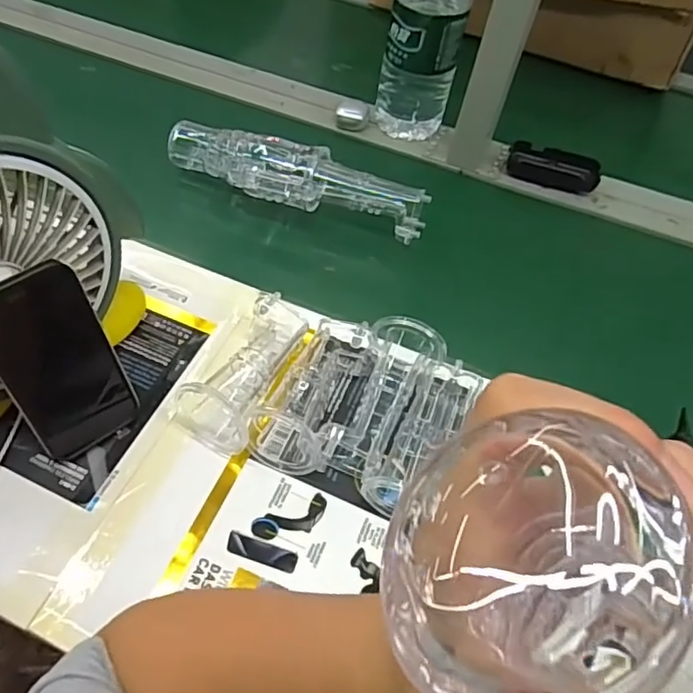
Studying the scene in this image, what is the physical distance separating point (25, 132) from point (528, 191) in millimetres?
583

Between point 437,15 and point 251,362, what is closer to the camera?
point 251,362

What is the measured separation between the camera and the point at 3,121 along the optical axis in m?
0.350

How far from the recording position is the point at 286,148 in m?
0.629

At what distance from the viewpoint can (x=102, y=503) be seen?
1.427 ft

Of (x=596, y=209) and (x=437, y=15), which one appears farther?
(x=596, y=209)

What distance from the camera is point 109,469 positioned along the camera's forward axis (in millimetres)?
452

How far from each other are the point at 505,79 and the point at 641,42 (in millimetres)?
365

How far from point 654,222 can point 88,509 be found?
69.9cm

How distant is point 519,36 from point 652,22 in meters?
0.365

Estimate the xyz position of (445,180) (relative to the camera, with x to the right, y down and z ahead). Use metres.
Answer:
(0.121, -0.207, 0.727)

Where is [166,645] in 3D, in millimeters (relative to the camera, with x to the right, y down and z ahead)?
(-95, 156, 305)

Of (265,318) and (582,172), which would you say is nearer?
(265,318)

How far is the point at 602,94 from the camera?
97.4 cm

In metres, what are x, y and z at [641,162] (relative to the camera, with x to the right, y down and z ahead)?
(0.522, -0.329, 1.065)

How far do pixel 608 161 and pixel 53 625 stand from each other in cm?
106.2

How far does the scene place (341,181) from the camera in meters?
0.627

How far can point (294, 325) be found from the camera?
51.2cm

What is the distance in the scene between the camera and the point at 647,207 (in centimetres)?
73.1

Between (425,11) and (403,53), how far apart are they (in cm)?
4.9

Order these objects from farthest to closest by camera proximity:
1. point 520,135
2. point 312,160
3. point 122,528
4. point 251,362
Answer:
point 520,135
point 312,160
point 251,362
point 122,528

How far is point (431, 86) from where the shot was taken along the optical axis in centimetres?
76.4

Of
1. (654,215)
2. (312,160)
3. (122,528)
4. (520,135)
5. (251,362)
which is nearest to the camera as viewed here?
(122,528)
